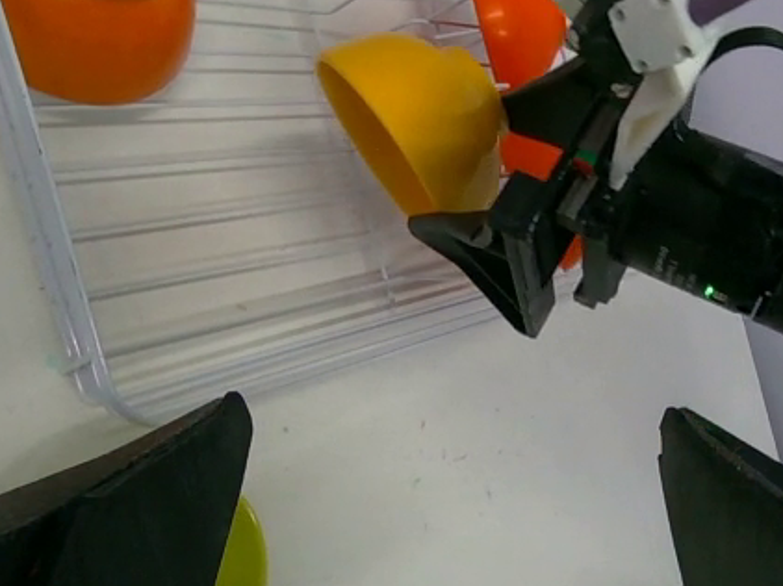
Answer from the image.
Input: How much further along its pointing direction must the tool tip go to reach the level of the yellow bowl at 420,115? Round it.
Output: Roughly 0.18 m ahead of the tips.
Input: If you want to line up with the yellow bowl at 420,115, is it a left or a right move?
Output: Left, I think.
